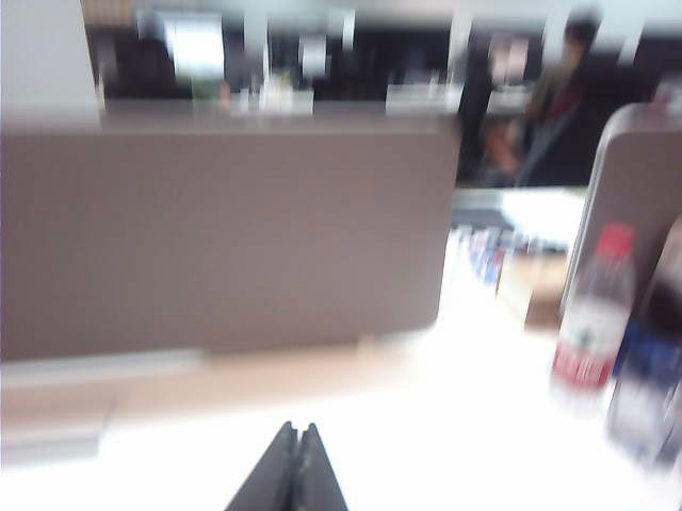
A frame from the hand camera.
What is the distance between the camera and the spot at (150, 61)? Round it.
8 feet

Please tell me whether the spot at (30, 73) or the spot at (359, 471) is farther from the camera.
the spot at (30, 73)

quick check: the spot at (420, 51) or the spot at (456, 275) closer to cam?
the spot at (456, 275)

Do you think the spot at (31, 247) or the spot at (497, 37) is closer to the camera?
the spot at (31, 247)

